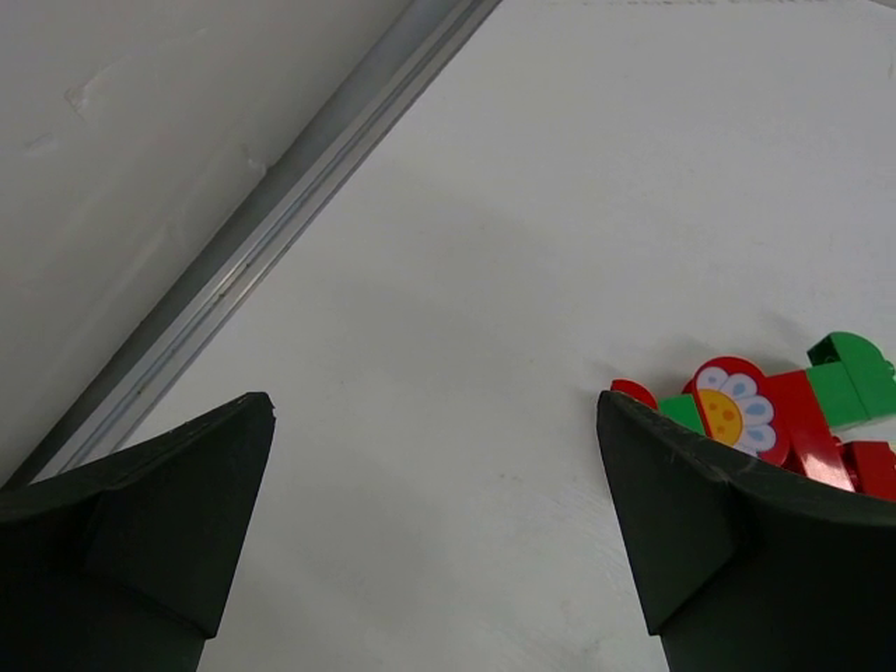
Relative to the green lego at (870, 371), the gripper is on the left.
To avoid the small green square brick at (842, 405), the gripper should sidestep left.
